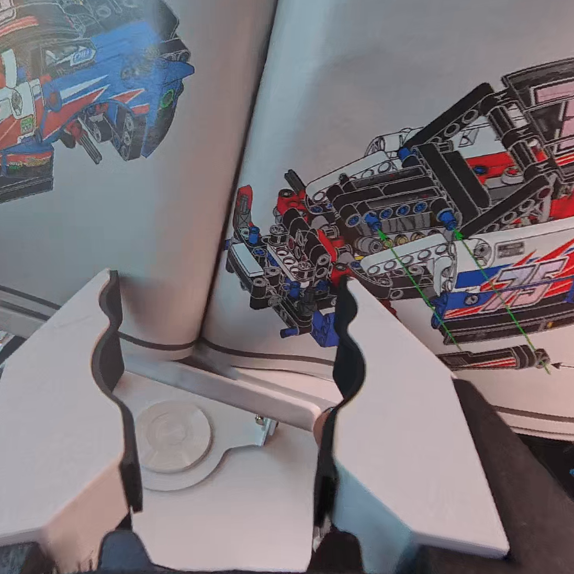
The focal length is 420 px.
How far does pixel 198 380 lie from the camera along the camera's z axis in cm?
15.6

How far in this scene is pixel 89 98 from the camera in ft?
0.465

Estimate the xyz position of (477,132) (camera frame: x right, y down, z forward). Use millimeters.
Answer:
(55, -45, 137)

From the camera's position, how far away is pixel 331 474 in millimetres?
74

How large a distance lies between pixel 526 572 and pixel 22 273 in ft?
0.578

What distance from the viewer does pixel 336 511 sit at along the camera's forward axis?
75 millimetres

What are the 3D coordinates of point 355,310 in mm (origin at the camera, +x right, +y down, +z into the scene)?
(18, 7, 117)

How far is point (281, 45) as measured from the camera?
13.8 centimetres

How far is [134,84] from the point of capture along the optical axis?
0.138 metres

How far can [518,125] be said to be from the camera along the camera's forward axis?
0.136 metres

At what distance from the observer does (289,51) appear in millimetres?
136

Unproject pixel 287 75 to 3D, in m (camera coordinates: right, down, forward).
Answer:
(-0.001, -0.066, 0.137)

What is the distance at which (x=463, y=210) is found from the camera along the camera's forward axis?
5.59 inches

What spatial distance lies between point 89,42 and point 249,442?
27.3cm
